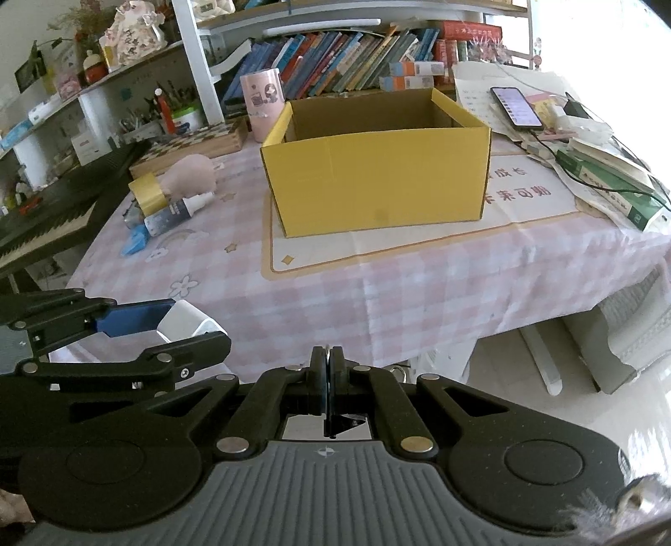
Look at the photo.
### How far do you reckon the spot at (454, 232) is from the point at (336, 59)? A rough figure will do. Reply in plain English.
A string stretched from the spot at (454, 232) to the point at (336, 59) would measure 659 mm.

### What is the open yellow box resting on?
A table with a cloth cover

### Distance of the spot at (353, 336) from the lens? A rough figure will do. Reply in plain English.
The spot at (353, 336) lies at roughly 369 mm from the camera.

### How far does the point at (336, 59) lie from the point of view of this shot? A rough figure will do. Reply in plain English.
The point at (336, 59) sits 697 mm from the camera.

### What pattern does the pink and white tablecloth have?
Checks, with some flowers

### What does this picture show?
A black gripper faces a cloth-covered table holding an open yellow box, a phone and assorted items, with a row of books behind and a piano-style keyboard to the left.

